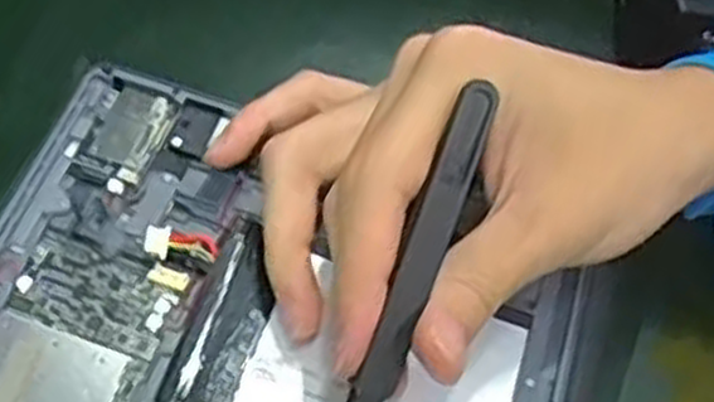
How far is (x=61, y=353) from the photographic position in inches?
10.53

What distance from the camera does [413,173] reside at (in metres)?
0.25

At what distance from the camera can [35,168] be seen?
29.8cm

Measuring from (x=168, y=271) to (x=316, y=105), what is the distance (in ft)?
0.23

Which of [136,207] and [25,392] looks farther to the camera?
[136,207]

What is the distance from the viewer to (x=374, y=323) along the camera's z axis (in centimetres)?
24.0

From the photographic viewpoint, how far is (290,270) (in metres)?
0.27

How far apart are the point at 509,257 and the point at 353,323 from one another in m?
0.05

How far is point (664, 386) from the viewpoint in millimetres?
317

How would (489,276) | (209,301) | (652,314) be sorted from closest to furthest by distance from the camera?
(489,276), (209,301), (652,314)

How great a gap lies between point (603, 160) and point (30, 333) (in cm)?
16.0

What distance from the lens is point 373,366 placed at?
0.24 meters

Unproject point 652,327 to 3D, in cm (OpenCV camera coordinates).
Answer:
(9.3, 4.0, 32.5)

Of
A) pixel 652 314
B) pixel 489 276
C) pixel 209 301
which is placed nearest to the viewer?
pixel 489 276

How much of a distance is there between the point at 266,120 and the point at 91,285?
7.1cm

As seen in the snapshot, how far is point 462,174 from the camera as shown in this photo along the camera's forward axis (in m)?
0.26

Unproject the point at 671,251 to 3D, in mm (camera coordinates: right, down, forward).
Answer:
(102, 17, 338)

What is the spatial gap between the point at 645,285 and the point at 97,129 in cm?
18.1

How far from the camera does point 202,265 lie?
28.8 centimetres

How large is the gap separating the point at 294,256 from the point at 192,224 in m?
0.04

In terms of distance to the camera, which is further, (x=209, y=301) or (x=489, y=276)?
(x=209, y=301)

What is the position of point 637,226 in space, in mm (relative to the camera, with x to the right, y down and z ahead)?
(74, 7, 275)
